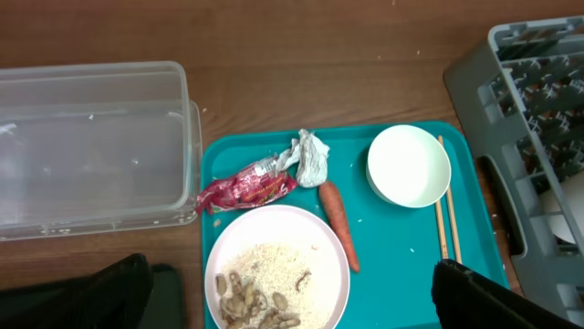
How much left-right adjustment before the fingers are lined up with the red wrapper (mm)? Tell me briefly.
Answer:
Approximately 48 mm to the left.
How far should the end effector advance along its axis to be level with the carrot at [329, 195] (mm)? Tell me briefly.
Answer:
Still 281 mm.
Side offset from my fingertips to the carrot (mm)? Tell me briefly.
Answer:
Best guess: 51 mm to the right.
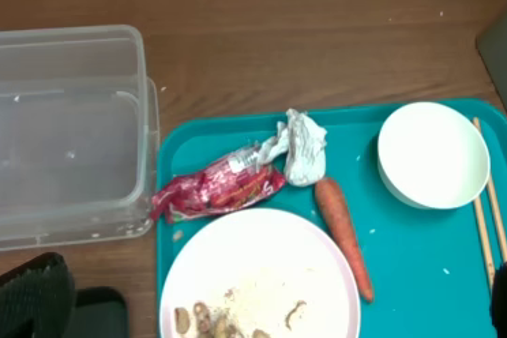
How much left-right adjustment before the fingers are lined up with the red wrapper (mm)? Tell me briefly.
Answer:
Approximately 50 mm to the left.
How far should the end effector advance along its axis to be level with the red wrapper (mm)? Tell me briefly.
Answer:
Still 317 mm.
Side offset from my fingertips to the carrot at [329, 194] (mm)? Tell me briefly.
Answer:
Best guess: 47 mm to the right.
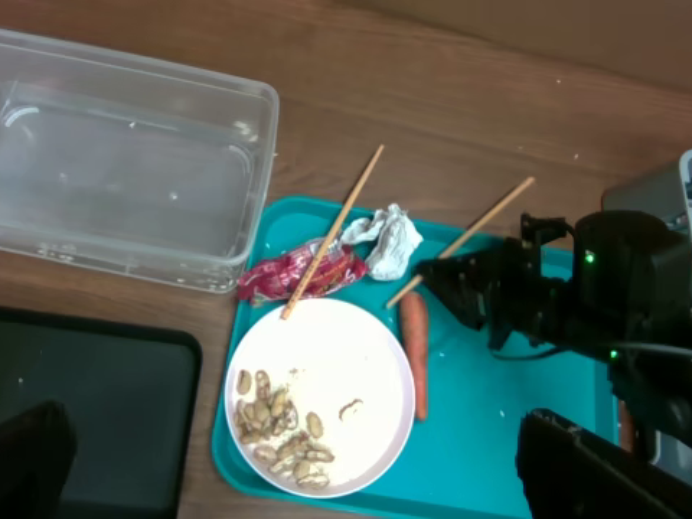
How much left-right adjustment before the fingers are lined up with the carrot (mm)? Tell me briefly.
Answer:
Approximately 119 mm to the right.
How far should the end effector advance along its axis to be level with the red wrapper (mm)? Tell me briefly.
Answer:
Still 344 mm.
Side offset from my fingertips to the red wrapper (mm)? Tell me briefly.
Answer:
Best guess: 28 mm to the left.
